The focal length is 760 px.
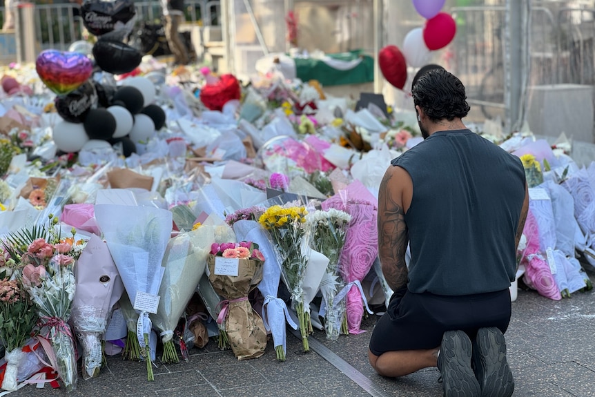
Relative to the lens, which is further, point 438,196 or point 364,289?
point 364,289

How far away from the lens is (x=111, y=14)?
6.26 meters

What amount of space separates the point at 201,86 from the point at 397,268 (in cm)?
745

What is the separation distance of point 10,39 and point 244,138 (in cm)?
1382

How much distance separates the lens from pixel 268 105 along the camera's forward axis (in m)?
8.64

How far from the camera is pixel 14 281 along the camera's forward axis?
321 centimetres

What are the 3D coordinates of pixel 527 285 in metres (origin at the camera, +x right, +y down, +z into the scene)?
(1.30, 0.49, 4.28)

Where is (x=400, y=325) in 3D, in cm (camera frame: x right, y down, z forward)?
(40, 49, 296)

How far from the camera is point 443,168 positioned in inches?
111

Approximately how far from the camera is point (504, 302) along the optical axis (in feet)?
9.45

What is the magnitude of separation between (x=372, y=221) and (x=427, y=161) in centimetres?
109

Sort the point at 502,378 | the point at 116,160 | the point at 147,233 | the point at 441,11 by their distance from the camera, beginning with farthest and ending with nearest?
the point at 441,11 > the point at 116,160 > the point at 147,233 > the point at 502,378

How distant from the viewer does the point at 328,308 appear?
3.68 m

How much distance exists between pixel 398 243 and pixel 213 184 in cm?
165

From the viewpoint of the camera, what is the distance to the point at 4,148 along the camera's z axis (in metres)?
6.09

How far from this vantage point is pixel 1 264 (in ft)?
10.8

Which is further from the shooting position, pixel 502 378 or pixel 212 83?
pixel 212 83

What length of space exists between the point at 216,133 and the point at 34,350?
4.41 meters

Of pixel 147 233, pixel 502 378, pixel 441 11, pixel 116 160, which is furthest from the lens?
pixel 441 11

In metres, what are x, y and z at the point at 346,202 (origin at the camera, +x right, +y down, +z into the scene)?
(0.25, 0.02, 3.87)

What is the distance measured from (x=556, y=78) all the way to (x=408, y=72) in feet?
8.41

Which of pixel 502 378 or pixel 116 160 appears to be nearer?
pixel 502 378

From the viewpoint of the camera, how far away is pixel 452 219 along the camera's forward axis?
2797 mm
